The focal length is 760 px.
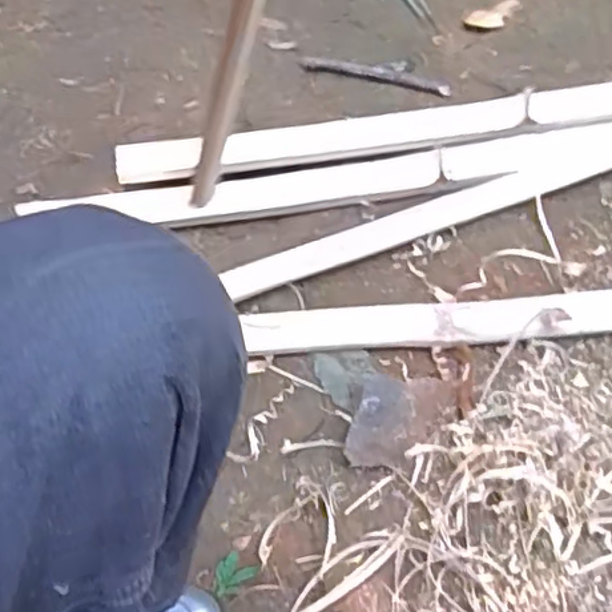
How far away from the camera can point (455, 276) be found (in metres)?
0.75

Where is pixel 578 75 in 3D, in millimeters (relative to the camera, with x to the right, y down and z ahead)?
(299, -245, 840)

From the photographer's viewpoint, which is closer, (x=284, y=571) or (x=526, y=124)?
(x=284, y=571)

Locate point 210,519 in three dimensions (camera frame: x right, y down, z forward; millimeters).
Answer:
(-80, 187, 651)

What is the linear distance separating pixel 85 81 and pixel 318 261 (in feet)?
1.14

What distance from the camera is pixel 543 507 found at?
608mm

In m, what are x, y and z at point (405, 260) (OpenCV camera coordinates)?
(0.101, -0.042, 0.760)

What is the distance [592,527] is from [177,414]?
1.453 feet

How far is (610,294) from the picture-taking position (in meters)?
0.70

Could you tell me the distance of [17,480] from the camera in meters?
0.27

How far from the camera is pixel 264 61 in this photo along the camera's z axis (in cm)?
88.1

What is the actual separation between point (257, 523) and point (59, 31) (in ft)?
1.99

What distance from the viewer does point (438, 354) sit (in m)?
0.70

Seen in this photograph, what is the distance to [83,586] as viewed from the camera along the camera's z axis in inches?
12.63

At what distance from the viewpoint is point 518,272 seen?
0.74 m

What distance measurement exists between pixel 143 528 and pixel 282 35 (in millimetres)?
728

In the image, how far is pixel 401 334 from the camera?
2.323 ft

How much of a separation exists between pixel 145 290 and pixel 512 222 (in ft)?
1.84

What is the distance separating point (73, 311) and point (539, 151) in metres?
0.63
